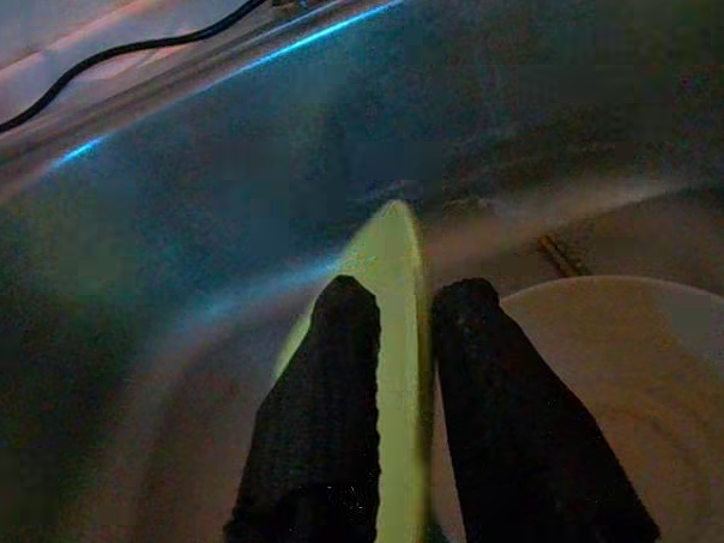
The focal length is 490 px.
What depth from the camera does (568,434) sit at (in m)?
0.06

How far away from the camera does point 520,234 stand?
0.34 m

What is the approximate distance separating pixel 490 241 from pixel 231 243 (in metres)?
0.19

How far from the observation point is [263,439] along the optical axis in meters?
0.07

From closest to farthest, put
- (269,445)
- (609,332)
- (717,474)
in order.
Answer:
(269,445) → (717,474) → (609,332)

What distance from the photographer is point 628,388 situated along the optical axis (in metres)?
0.26

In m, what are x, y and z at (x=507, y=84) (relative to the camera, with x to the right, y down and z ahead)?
(0.089, -0.114, 0.290)

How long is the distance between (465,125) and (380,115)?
56mm

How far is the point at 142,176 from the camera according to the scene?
1.070 ft

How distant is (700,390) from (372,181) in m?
0.23

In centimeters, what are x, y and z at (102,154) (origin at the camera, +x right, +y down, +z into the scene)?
(-17.1, -7.7, 31.5)

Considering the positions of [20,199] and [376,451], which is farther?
[20,199]

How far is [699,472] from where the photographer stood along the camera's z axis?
222 mm

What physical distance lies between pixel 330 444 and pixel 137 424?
1.103 feet

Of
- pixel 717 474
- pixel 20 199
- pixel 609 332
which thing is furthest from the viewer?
pixel 20 199

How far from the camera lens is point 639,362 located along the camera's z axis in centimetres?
25.5

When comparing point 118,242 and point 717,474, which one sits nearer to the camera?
point 717,474

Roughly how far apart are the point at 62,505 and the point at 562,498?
33.7 cm

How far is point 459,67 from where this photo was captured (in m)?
0.29

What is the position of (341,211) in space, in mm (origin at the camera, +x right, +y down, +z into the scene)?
(-16, -44, 355)

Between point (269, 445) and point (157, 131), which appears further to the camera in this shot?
point (157, 131)

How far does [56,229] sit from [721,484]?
1.312 feet

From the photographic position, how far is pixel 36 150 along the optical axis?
31.9 centimetres
